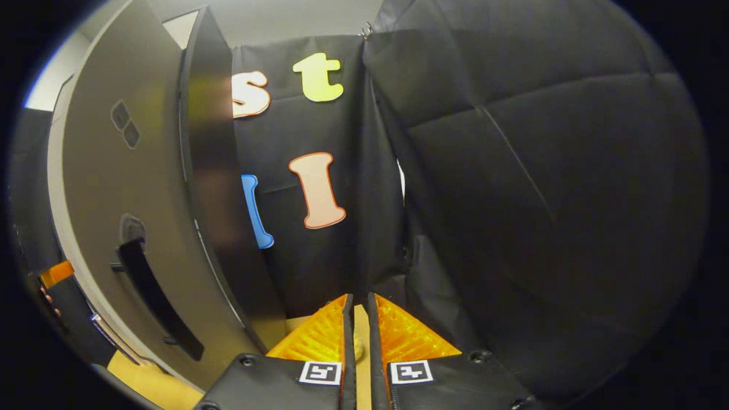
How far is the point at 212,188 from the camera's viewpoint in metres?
0.351

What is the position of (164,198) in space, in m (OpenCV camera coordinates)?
(-0.255, -0.008, 0.226)

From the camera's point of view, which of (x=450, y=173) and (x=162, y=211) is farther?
(x=450, y=173)

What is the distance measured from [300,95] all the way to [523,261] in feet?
2.963

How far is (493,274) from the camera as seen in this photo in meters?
0.469

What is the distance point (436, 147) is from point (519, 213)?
285 millimetres

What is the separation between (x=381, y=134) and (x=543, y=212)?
27.09 inches

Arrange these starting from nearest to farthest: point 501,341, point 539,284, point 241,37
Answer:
point 539,284 → point 501,341 → point 241,37

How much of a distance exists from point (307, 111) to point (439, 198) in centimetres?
58.8

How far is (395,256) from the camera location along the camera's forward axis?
0.950 metres

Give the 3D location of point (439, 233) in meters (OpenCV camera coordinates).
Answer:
(0.236, 0.103, 0.723)

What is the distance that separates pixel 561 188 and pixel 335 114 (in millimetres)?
793

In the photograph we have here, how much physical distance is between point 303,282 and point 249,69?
3.242 feet

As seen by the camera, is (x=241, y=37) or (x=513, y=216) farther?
(x=241, y=37)

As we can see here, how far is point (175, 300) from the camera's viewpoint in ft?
0.642

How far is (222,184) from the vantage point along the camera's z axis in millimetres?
412

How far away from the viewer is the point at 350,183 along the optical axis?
89.1 centimetres

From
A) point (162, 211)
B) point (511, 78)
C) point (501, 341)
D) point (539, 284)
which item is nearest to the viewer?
point (162, 211)

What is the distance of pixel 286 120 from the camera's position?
786mm

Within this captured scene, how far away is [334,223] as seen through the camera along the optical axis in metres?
0.886

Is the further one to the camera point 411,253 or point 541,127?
point 411,253

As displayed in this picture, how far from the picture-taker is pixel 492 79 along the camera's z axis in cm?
29.5

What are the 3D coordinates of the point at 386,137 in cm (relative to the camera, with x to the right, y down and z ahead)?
(8.3, -29.0, 86.0)
